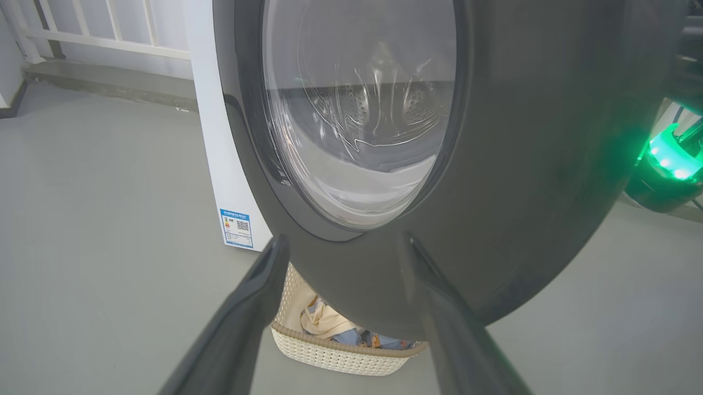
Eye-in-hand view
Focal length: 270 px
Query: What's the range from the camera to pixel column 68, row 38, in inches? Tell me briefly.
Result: Roughly 45.0 inches.
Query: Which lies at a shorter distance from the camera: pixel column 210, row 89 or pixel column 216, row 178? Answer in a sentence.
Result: It looks like pixel column 210, row 89 is nearer.
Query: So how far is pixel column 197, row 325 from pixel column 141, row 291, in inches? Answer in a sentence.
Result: They're about 5.8 inches apart.
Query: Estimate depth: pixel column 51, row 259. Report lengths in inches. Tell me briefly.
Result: Somewhere near 21.4 inches.
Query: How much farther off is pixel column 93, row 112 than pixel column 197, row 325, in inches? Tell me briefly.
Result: Roughly 23.8 inches farther from the camera.
